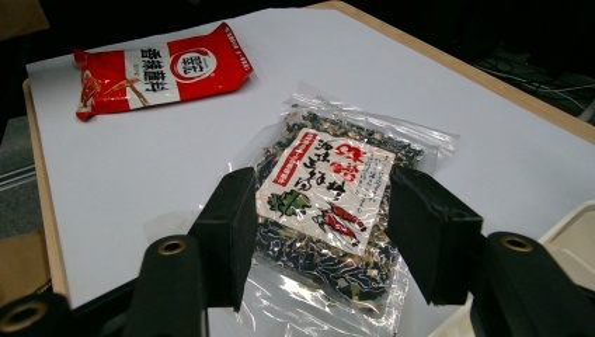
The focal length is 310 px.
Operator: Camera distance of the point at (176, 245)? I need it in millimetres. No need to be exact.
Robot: 67
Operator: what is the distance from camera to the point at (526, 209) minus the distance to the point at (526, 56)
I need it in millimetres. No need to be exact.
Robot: -1543
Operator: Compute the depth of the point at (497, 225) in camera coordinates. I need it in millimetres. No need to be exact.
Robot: 266
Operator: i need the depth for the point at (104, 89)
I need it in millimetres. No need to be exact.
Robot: 359
